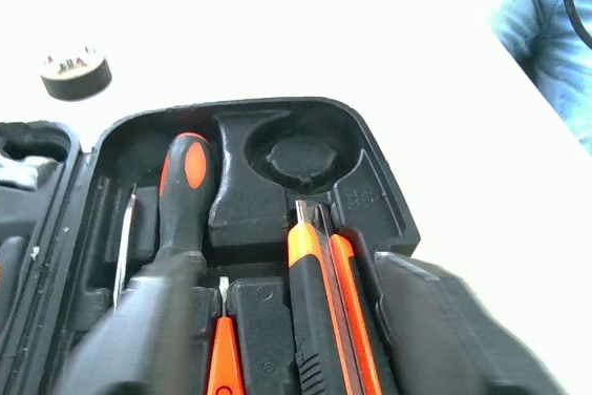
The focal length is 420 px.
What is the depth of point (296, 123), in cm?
22.8
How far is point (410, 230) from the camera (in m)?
0.168
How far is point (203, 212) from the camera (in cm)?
18.9
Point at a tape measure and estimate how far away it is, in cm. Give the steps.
Location: (75, 73)
Edge pixels: (43, 80), (107, 64)
Span in the image = √((107 − 43)² + (80 − 64)²) = 66 px
Physical span ≈ 4.7 cm
Distance = focal length × physical span ÷ span in the image = 420 × 4.7 ÷ 66 = 29.9 cm
